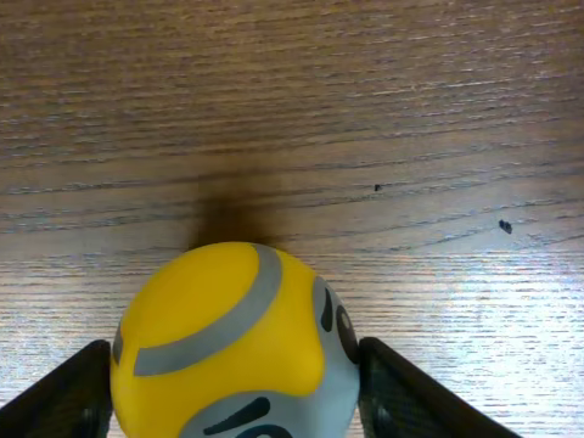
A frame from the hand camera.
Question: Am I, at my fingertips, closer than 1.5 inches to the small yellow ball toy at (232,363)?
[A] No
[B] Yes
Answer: B

